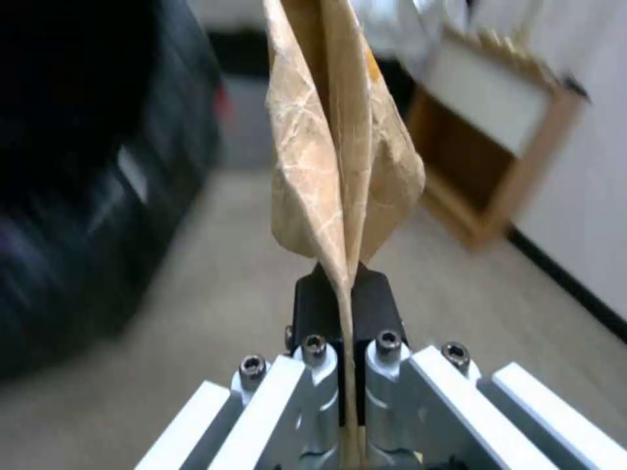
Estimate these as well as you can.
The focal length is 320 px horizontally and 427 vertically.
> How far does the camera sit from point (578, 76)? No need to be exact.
104 cm
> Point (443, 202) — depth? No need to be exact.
110 cm
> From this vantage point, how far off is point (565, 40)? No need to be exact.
106 cm
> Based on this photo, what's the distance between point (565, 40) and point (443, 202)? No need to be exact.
56 cm
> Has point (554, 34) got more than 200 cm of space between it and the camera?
no
